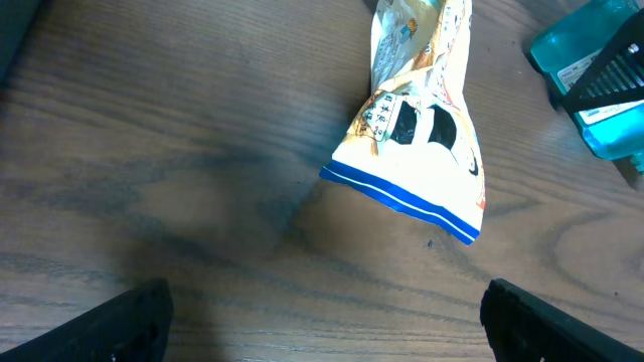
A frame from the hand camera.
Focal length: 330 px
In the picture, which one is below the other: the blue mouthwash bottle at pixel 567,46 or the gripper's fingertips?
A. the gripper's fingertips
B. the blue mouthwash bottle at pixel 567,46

A. the gripper's fingertips

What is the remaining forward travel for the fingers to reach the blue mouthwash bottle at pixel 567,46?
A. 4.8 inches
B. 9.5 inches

B. 9.5 inches

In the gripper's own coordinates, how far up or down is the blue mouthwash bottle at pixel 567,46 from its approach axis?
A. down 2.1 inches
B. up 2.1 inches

B. up 2.1 inches

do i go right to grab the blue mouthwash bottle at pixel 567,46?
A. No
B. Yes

B. Yes

